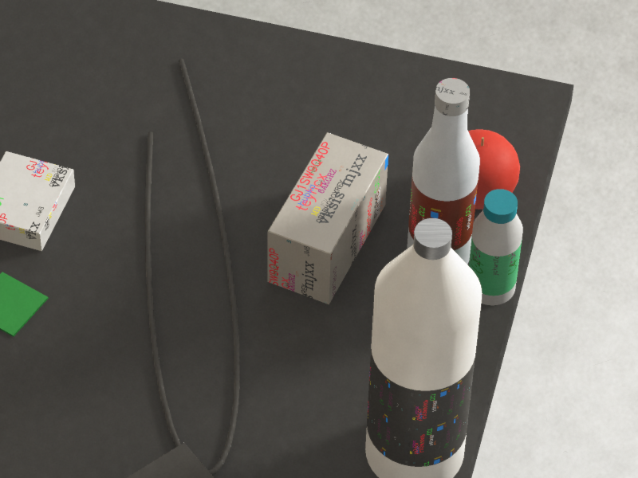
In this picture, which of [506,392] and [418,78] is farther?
[506,392]

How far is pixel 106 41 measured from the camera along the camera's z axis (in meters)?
2.531

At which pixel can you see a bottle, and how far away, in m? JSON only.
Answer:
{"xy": [422, 358], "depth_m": 2.046}

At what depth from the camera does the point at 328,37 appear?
2540 mm

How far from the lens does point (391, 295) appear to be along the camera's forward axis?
2024mm

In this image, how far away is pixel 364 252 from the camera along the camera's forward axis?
7.767ft

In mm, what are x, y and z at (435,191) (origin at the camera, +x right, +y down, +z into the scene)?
(105, -43, 2252)

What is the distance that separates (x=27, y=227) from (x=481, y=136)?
0.436m

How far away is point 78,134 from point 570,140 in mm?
1020

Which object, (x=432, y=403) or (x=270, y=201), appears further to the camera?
(x=270, y=201)

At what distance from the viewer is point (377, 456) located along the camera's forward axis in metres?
2.189

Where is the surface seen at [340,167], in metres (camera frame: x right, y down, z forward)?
(0.020, -0.067, 2.331)

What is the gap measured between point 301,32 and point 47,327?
0.442 m

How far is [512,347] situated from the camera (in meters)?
3.089

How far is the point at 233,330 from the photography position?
2304 millimetres

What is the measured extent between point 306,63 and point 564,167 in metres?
0.829

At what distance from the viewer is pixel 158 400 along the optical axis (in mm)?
2258

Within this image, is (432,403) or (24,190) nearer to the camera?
(432,403)
